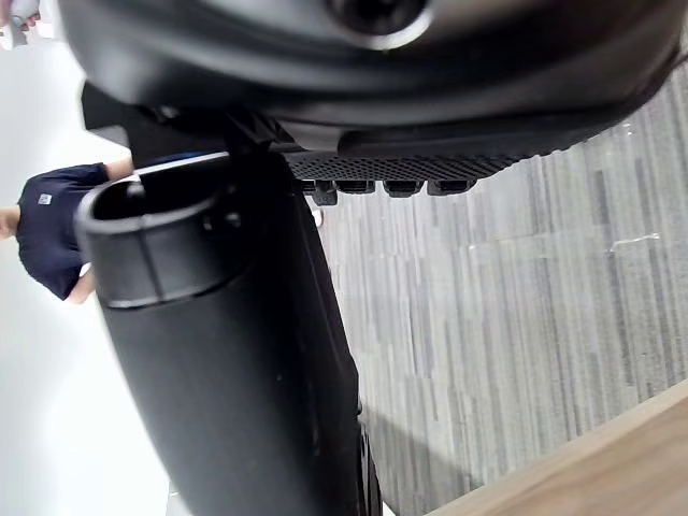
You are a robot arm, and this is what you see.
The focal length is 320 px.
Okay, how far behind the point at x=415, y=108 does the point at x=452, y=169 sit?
2.4 cm more distance.

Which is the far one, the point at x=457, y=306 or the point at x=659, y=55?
I'd go with the point at x=457, y=306.

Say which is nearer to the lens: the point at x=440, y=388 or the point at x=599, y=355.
Should be the point at x=599, y=355.

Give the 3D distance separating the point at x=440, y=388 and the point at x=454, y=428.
Around 13.2 cm.

